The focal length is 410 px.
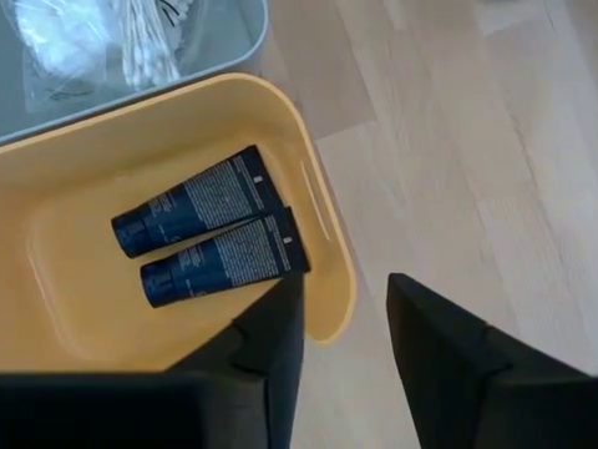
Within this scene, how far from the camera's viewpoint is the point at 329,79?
279 mm

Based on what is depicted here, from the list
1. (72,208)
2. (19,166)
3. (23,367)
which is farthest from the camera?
(72,208)

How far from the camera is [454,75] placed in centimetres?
28.2

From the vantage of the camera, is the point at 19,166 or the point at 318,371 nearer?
the point at 19,166

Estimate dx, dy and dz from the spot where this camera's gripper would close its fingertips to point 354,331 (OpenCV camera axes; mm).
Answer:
(25, 56, 173)

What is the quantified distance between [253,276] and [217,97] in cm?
11.2

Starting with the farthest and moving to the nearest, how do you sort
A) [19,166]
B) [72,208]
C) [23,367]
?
[72,208]
[23,367]
[19,166]

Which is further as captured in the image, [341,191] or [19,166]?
[341,191]

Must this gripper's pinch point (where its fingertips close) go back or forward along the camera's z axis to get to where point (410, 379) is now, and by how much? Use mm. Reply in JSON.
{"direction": "back", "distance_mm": 21}

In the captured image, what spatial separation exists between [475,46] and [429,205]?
0.118m

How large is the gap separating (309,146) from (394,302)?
0.118 metres

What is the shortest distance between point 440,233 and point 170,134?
7.51 inches

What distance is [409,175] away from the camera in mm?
282

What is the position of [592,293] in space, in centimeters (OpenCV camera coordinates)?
(21.6, 5.1, 28.8)

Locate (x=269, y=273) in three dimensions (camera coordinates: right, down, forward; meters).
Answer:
(-0.019, 0.032, 0.265)

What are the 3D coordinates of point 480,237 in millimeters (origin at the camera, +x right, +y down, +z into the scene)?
(130, 9, 284)

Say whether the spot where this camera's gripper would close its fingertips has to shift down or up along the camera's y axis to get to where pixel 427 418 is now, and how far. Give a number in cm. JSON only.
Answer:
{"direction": "down", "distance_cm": 2.0}

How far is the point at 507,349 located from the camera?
65 mm

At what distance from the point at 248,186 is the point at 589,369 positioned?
0.281 meters

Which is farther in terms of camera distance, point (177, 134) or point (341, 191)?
point (341, 191)

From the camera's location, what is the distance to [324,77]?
279 mm

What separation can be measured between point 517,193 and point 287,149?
0.169m

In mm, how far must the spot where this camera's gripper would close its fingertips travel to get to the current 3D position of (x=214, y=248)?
161

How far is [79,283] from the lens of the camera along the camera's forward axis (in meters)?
0.271

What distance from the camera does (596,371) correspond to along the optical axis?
11.36 inches

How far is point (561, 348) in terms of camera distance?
288 millimetres

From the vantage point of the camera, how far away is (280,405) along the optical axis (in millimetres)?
72
